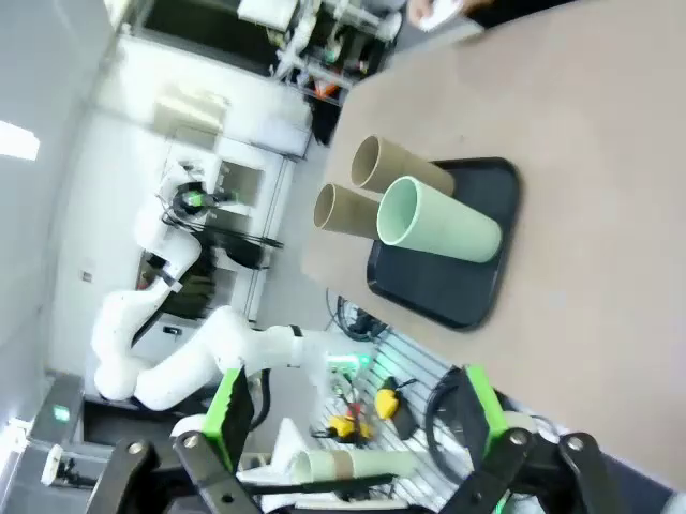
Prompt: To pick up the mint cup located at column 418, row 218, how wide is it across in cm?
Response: 7.4 cm wide.

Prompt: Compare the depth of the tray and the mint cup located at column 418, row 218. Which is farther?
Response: The farther one is the tray.

